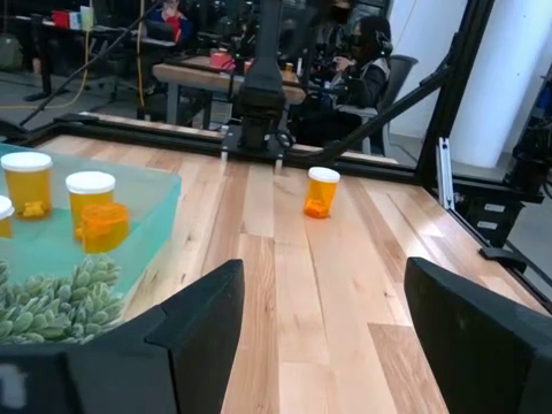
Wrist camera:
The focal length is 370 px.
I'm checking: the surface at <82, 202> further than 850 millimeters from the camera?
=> No.
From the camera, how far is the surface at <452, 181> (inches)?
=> Depth: 30.5 inches.
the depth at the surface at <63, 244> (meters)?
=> Looks like 0.396 meters.
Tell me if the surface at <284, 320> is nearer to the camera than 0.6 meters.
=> Yes.
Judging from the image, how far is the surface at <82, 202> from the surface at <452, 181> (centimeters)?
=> About 69.7 centimeters.
